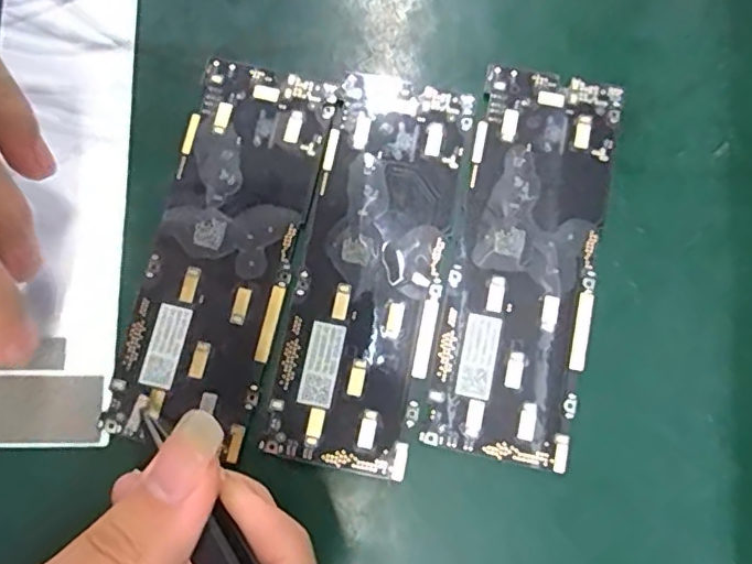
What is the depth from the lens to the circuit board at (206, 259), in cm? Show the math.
Edges: (244, 64), (143, 441)
Physical span across the view ~ 12.4 cm
Span in pixels = sqrt((244 - 143)**2 + (441 - 64)**2) = 390 px
Focal length ~ 620 px
Depth = focal length * physical span / span in pixels = 620 * 12.4 / 390 = 19.7 cm
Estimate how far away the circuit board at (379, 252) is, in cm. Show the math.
Edges: (407, 81), (323, 467)
Physical span across the view ~ 12.5 cm
Span in pixels = sqrt((407 - 323)**2 + (467 - 81)**2) = 395 px
Depth = focal length * physical span / span in pixels = 620 * 12.5 / 395 = 19.6 cm
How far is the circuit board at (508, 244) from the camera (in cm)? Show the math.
Edges: (557, 76), (487, 456)
Physical span across the view ~ 12.3 cm
Span in pixels = sqrt((557 - 487)**2 + (456 - 76)**2) = 386 px
Depth = focal length * physical span / span in pixels = 620 * 12.3 / 386 = 19.8 cm
